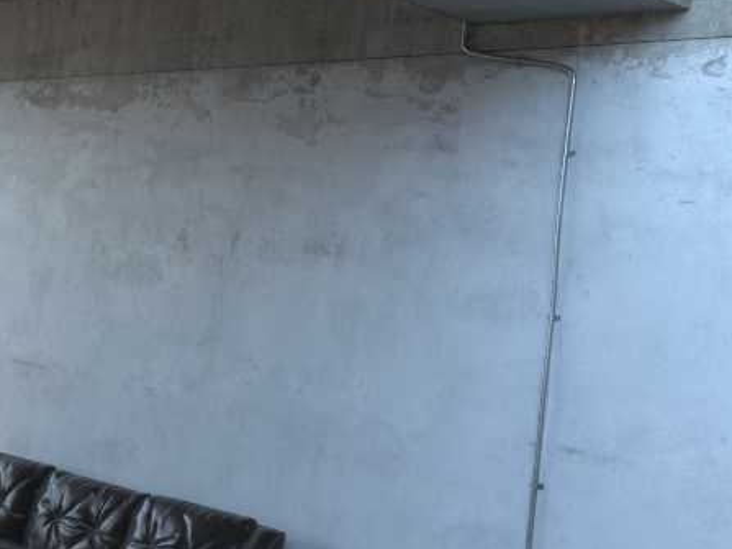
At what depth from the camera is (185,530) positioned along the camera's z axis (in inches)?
278

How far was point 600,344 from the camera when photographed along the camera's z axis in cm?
604

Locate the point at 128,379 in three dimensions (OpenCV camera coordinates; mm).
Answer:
(-1314, 578, 8029)

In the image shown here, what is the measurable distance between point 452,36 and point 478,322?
1.33 m

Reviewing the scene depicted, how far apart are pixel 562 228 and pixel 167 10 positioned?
3024 millimetres

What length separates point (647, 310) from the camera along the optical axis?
591 centimetres

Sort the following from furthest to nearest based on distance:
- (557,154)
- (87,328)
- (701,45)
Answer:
(87,328)
(557,154)
(701,45)

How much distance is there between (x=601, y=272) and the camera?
6068mm

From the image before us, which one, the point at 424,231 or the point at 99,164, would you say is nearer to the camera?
the point at 424,231

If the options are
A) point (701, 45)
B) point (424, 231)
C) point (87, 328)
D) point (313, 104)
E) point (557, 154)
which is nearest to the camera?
point (701, 45)

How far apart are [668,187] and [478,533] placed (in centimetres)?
169

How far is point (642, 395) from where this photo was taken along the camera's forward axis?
5893 millimetres

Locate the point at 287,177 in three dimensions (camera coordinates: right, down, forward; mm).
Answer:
(-399, -491, 7348)

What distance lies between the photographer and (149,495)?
744 cm

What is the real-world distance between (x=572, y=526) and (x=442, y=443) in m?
0.74

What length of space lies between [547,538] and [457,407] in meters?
0.71

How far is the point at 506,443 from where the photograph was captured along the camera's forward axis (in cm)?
631

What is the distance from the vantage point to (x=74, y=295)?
8438 millimetres

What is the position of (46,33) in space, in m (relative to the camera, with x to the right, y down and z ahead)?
(-2.00, -1.50, 8.91)

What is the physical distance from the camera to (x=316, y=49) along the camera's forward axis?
7.30m

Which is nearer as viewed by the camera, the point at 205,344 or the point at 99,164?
the point at 205,344

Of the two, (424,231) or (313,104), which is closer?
(424,231)

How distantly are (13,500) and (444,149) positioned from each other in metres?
3.18
